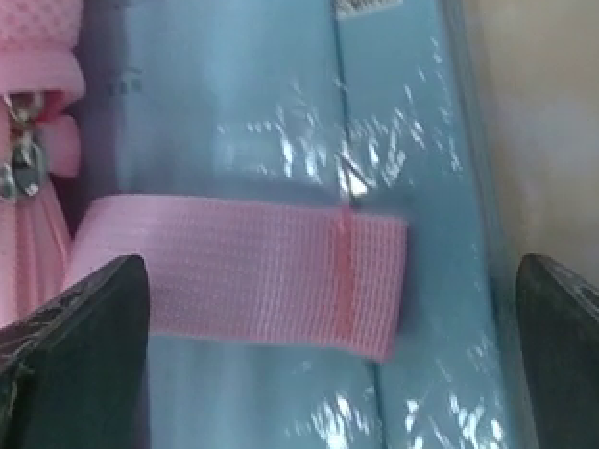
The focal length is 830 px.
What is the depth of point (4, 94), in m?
0.155
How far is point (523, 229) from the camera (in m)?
0.151
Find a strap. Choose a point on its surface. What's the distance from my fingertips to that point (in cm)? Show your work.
Where the fingertips would meet: at (335, 272), depth ≈ 14.9 cm
Strap: at (269, 275), depth ≈ 15.5 cm
Ahead = object depth - fingertip depth = 15.5 - 14.9 = 0.6 cm
Right of the fingertips ≈ -1.2 cm
Down from the fingertips ≈ 0.1 cm
Straight-line distance = √(ahead² + right² + down²) = √(0.6² + (-1.2)² + 0.1²) = 1.3 cm
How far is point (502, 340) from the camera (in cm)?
14.5
